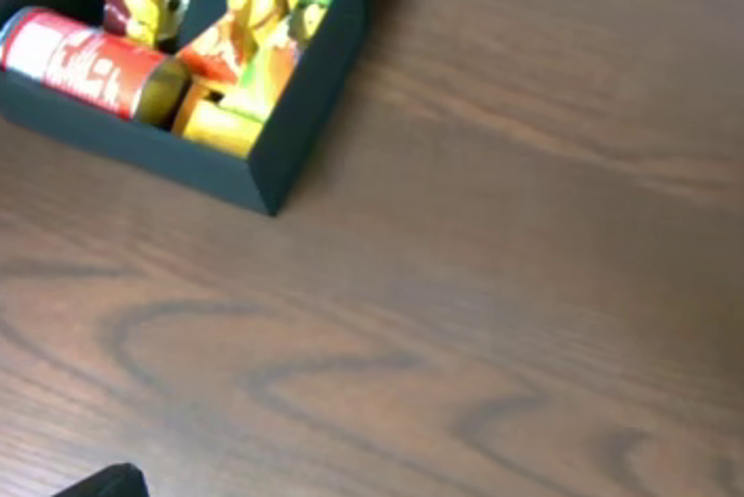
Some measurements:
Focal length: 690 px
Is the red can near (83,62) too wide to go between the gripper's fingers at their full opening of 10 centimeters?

no

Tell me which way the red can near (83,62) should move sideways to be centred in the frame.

right

